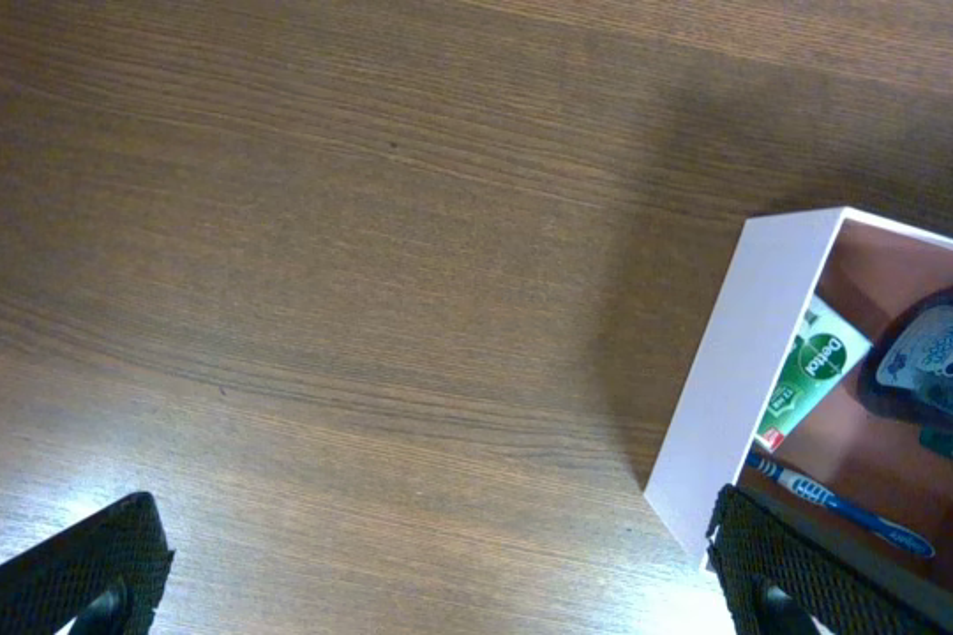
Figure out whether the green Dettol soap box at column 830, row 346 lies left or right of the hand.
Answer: right
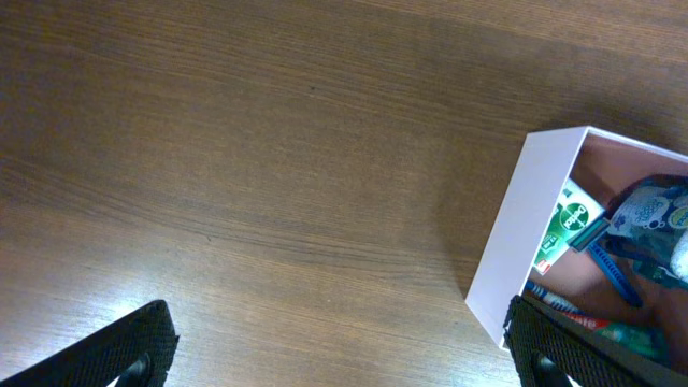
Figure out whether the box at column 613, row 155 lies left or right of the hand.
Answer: right
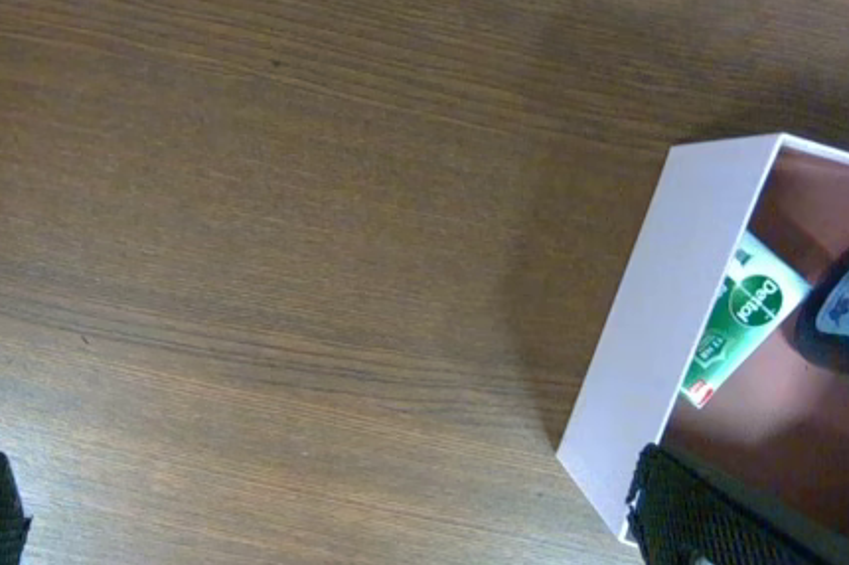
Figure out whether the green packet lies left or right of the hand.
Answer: right
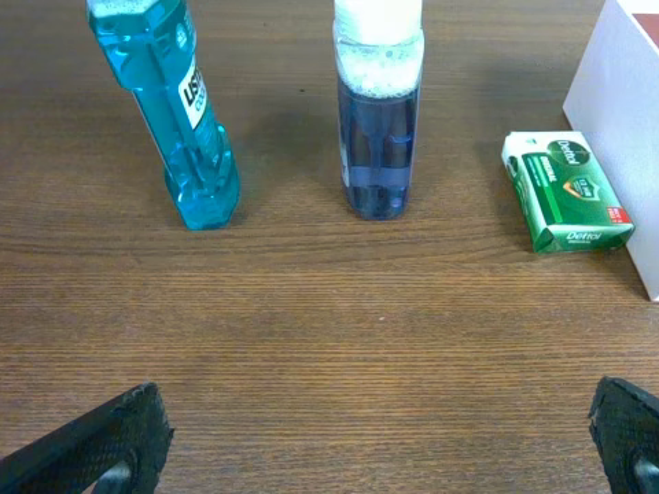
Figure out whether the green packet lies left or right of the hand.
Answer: right
